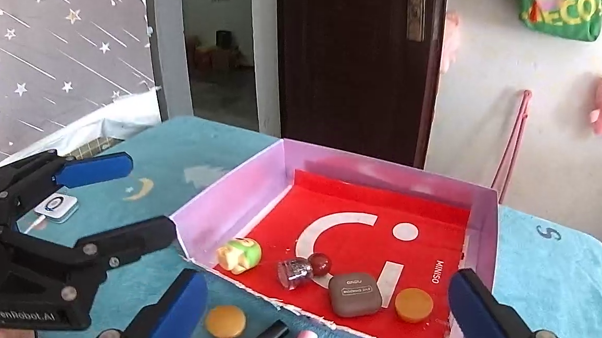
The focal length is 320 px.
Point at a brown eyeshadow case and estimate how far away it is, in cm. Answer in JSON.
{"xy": [355, 295], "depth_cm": 28.8}
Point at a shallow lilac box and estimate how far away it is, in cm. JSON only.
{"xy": [228, 208], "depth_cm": 38.7}
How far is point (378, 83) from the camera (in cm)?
107.0
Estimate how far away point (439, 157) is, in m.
1.37
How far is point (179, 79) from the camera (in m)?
2.22
